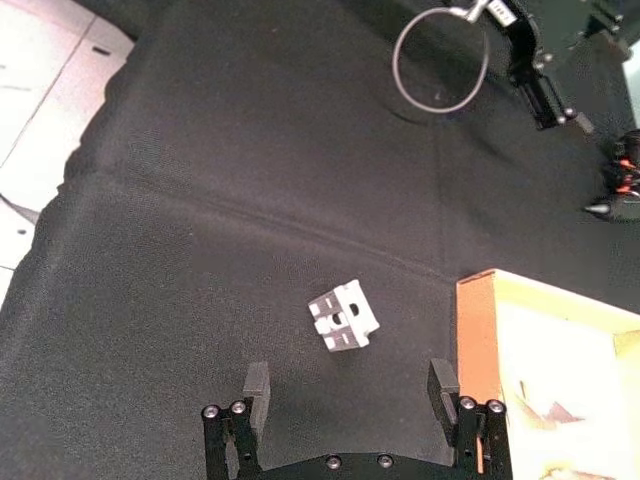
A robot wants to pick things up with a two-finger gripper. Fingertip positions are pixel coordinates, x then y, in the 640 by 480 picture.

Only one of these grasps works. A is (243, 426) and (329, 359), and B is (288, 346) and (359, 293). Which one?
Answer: B

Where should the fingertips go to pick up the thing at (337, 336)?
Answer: [[319, 284], [339, 362]]

